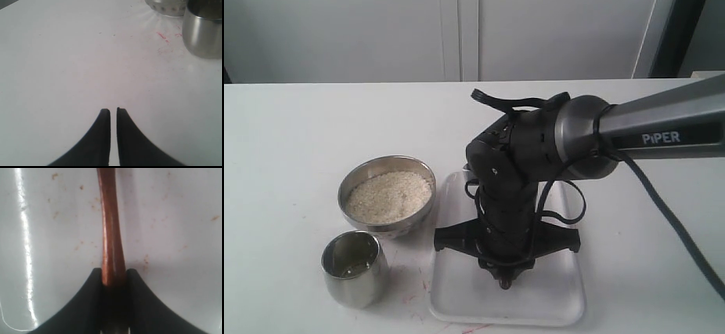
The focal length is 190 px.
In this picture, how far from the camera is the spot at 184,287 (centimeters)?

13.2 cm

Give the depth of the tray floor at 177,214 relative to the camera. Give it in centimeters.

11.8 cm

Determine the distance from the reddish-brown spoon at 110,225 to the tray floor at 177,214. Give it in centimeters.

4.5 cm

is the camera less than 20 cm away from the spot at 112,245
(yes/no)

yes

From the viewpoint of this shot, is the spot at 39,218 under 6 cm away? (yes/no)

no

